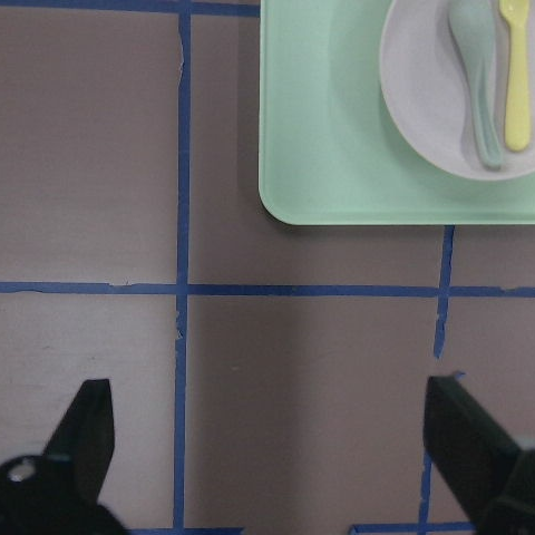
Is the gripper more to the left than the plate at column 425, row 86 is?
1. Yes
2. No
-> 1
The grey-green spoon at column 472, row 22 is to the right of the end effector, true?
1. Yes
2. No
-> 1
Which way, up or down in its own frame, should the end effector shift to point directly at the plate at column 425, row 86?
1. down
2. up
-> 2
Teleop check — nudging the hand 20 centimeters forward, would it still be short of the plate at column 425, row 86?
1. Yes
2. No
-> 1
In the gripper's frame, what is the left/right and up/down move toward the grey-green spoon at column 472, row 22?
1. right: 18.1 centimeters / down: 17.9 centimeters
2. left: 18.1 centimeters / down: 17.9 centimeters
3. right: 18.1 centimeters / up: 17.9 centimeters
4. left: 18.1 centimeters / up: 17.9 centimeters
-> 3
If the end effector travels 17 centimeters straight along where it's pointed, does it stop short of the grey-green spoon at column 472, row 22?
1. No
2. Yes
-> 2
